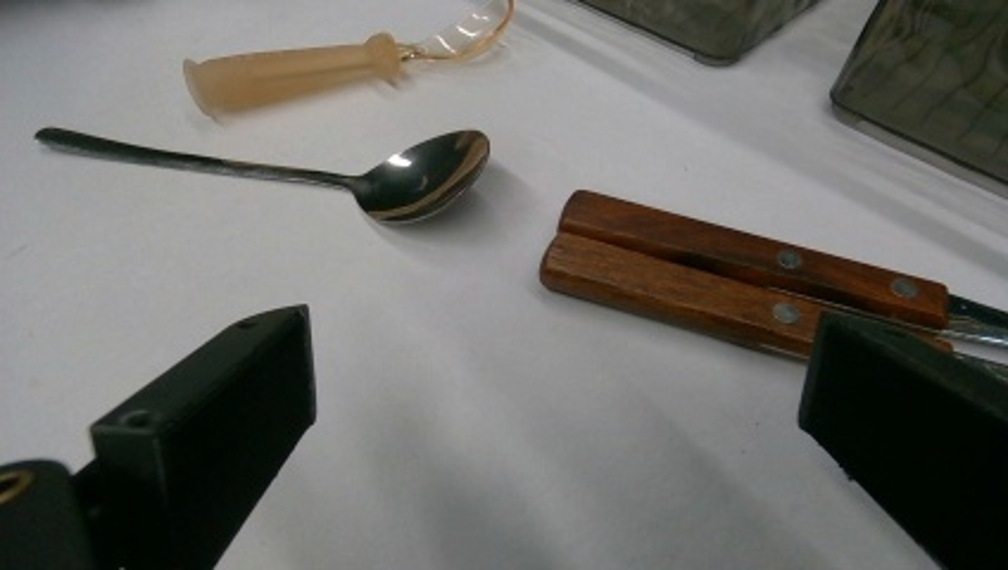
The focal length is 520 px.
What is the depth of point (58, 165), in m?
0.19
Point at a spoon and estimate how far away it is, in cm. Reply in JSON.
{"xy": [243, 81], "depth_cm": 19.3}
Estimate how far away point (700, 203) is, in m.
0.16
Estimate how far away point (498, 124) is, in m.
0.19
